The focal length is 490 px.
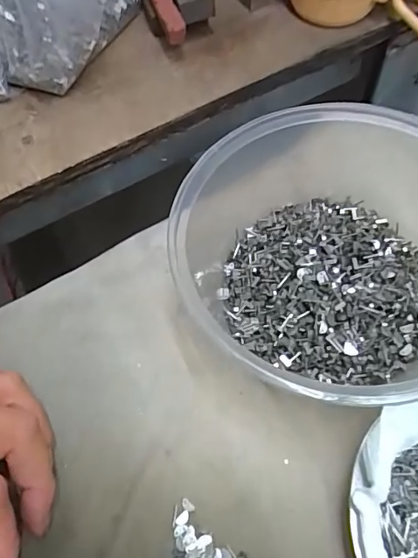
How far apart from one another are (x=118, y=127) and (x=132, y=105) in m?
0.02

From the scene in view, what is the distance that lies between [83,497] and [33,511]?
23mm

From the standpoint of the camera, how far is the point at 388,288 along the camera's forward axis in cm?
23.8

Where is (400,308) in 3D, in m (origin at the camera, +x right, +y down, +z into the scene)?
(0.090, 0.014, 0.234)

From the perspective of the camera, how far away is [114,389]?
0.25 m

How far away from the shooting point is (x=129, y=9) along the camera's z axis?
1.099 ft

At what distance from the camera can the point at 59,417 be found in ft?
0.79

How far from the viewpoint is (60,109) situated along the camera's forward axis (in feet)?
1.02

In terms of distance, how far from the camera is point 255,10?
0.34 metres

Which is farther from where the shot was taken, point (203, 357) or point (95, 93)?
point (95, 93)

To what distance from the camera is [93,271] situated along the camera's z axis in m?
0.29

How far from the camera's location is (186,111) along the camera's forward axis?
0.981 feet

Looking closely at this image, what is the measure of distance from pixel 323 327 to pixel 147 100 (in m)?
0.18

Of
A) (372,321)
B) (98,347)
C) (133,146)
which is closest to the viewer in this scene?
(372,321)

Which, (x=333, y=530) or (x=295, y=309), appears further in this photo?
(x=295, y=309)

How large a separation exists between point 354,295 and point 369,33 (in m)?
0.19

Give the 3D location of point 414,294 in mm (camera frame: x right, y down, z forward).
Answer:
(99, 7, 238)

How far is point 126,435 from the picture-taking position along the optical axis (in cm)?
23.7

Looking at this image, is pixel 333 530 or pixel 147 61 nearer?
pixel 333 530

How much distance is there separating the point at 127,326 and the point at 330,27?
23.9 centimetres

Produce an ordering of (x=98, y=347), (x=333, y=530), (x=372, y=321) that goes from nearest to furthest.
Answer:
(x=333, y=530), (x=372, y=321), (x=98, y=347)

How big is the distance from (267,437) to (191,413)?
0.123 feet

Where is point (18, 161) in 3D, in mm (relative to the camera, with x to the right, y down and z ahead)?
(-115, -71, 291)
